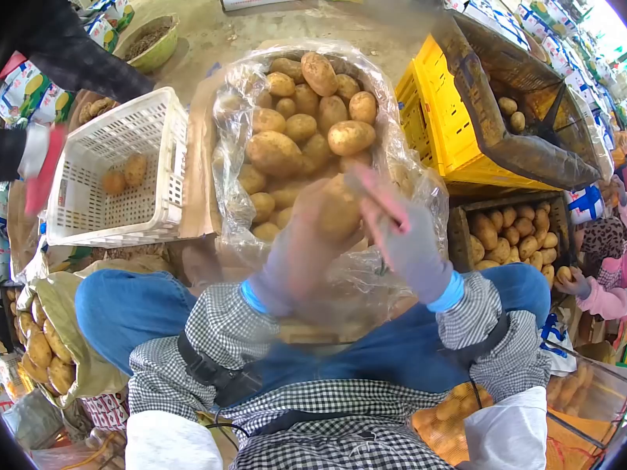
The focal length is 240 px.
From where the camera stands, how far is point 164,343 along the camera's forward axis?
24.3cm

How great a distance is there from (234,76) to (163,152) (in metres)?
0.22

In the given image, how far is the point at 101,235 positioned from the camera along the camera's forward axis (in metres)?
0.41

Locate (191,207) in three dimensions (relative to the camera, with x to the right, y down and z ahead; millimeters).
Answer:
(-276, -62, 493)

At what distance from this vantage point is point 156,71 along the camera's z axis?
75.8 cm

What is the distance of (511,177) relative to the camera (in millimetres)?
492

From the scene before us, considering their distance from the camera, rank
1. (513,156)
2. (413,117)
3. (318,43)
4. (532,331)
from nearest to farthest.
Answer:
(532,331)
(513,156)
(318,43)
(413,117)

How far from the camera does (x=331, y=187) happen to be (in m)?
0.28

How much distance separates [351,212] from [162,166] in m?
0.41

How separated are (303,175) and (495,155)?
423mm

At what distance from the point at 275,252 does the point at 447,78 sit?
0.59 m

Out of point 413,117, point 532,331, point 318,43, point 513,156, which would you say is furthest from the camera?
point 413,117

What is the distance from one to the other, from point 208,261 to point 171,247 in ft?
0.65

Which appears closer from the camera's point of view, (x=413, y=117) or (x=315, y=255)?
(x=315, y=255)

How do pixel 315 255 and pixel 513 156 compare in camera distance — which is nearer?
pixel 315 255

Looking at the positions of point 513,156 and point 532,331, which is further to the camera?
point 513,156

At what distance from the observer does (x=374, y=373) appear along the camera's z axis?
0.39 metres

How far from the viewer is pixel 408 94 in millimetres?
646

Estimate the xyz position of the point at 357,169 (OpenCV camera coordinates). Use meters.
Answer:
(0.049, -0.073, 0.258)

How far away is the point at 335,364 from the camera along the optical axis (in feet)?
1.36

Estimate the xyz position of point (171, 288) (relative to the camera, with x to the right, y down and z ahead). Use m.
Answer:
(-0.210, 0.079, 0.304)

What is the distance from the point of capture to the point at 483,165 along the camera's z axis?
0.47m

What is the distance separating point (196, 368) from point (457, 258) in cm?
56.3
